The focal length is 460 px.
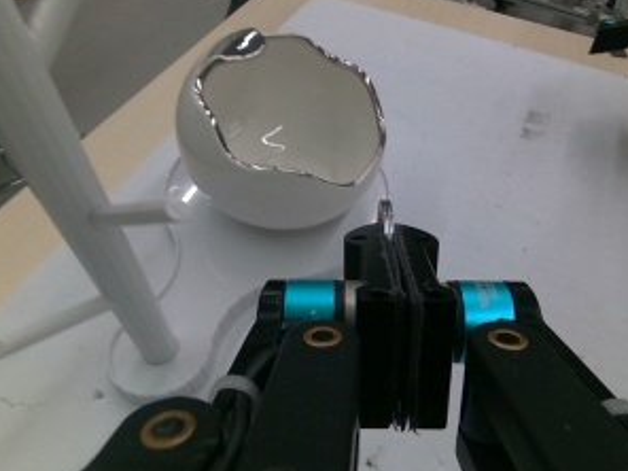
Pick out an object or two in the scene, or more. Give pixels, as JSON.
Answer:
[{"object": "small silver ring", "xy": [385, 213]}]

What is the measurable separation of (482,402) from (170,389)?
22.1 centimetres

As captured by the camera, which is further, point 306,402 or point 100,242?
point 100,242

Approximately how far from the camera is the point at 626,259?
1.099 ft

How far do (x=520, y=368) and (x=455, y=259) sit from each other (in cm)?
27.8

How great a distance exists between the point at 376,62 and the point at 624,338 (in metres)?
0.348

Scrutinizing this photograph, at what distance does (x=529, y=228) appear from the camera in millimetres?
352

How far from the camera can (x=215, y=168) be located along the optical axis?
26.3 centimetres

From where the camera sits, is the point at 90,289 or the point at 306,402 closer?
the point at 306,402

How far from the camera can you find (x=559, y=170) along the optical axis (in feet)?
1.296

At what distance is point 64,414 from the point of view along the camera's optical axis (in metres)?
0.256

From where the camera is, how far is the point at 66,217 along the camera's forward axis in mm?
162

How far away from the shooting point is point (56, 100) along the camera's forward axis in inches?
5.34

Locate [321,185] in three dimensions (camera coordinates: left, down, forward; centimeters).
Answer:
(-0.5, -2.8, 26.4)

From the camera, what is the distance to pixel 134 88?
1.502 meters

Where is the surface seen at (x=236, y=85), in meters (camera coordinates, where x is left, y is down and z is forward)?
(0.050, -0.097, 0.302)

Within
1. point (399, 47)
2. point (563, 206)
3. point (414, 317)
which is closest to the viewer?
point (414, 317)

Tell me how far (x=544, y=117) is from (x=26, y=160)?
44.4 cm
